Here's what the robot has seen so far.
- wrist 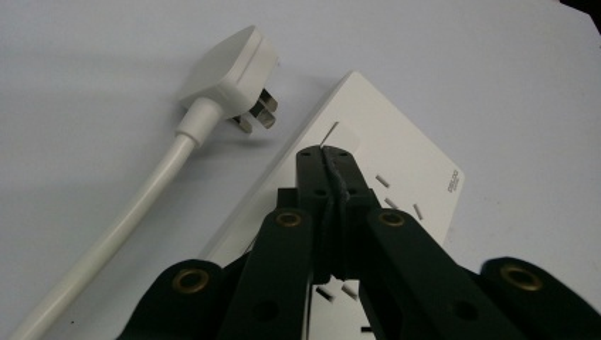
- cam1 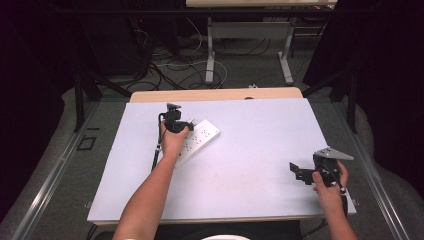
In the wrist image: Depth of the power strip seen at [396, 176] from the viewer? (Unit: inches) 5.6
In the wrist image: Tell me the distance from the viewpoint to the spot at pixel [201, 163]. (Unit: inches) 5.2
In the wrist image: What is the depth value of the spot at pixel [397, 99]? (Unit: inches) 7.7
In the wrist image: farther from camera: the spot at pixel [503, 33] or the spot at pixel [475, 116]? spot at pixel [503, 33]
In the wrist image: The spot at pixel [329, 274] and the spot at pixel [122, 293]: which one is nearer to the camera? spot at pixel [329, 274]
